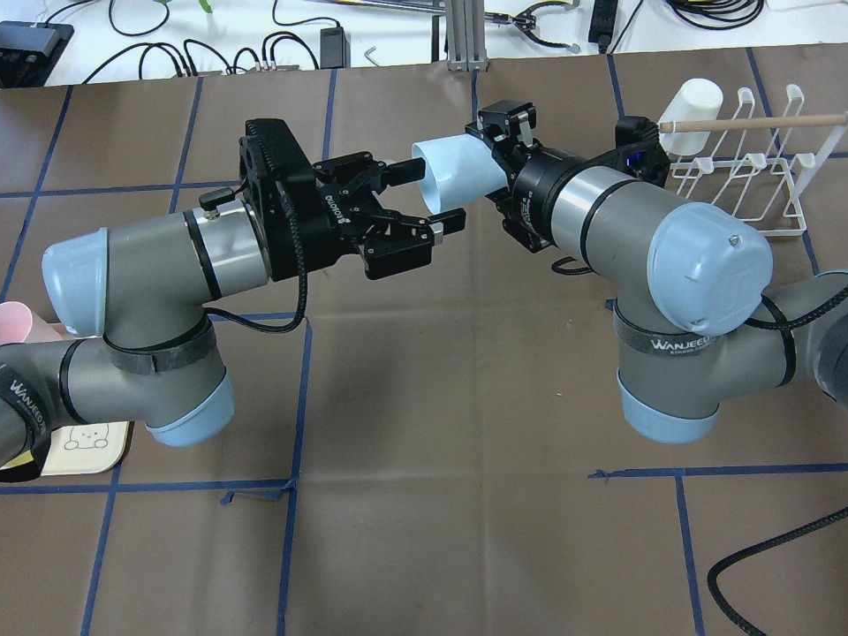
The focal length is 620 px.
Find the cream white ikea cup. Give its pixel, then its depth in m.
(698, 99), 0.816 m
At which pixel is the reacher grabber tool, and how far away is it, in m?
(524, 18), 1.215 m
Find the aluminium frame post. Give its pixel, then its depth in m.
(467, 53), 1.036 m
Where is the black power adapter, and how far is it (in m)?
(602, 18), 1.187 m
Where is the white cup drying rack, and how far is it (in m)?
(789, 187), 0.926 m
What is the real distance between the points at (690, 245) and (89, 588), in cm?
80.7
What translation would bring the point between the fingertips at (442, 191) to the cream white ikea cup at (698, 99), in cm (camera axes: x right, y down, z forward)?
33.0, -16.9, 23.3
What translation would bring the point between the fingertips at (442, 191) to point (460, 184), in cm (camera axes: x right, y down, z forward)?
1.7, -0.8, 0.7
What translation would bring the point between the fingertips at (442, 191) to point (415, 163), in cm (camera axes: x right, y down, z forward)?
-2.7, -3.1, 2.0
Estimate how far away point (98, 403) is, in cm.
50.9
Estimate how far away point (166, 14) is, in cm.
129.3
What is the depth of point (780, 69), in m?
1.038
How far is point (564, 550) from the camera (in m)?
0.745
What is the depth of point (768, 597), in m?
0.714
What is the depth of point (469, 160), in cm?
58.8
